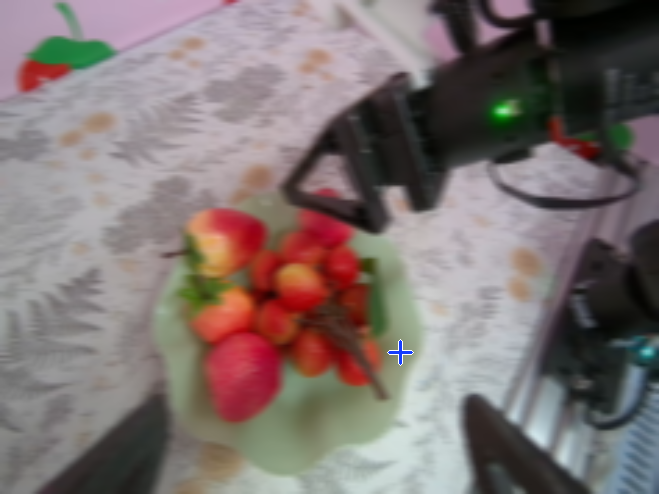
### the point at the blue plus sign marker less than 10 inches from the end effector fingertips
Yes.

